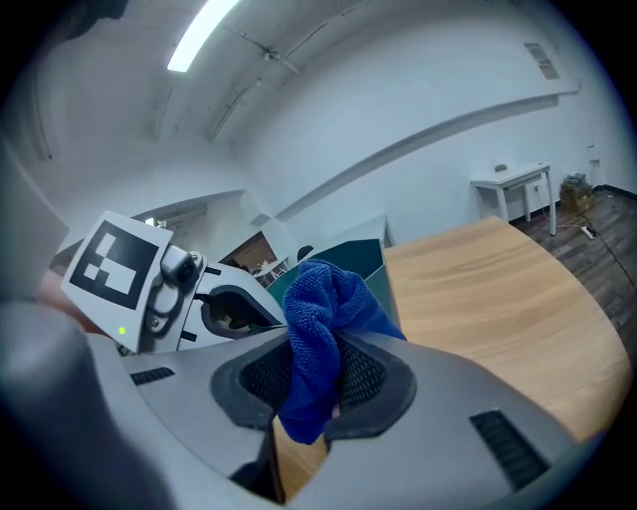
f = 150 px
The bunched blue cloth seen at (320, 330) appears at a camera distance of 3.0 in.
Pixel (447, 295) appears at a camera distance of 14.0 in.
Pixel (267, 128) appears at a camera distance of 76.0 in.
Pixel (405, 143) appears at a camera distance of 56.6 in.
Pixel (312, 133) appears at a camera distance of 68.7 in.
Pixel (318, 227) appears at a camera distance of 96.5 in.
